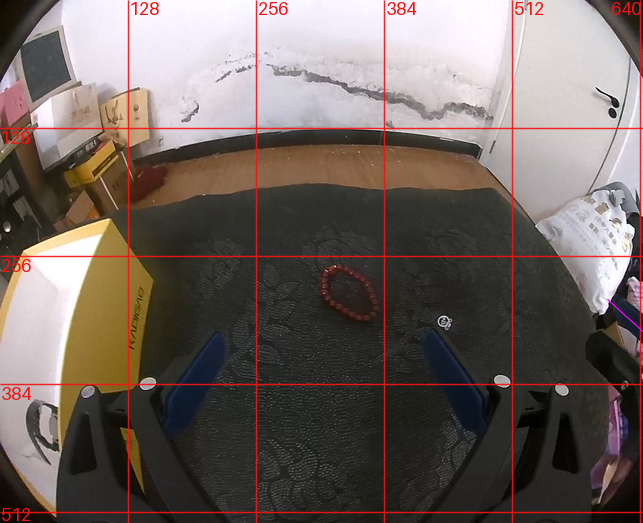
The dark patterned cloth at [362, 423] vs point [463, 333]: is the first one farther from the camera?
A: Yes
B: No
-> B: No
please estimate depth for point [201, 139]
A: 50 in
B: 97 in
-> A: 50 in
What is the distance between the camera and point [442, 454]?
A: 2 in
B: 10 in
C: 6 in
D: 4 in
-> C: 6 in
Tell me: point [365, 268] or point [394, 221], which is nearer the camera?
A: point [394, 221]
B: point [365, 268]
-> B: point [365, 268]
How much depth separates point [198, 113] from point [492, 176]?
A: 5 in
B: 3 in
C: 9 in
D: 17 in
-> C: 9 in
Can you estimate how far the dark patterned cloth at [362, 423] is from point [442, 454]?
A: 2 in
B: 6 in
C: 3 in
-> C: 3 in
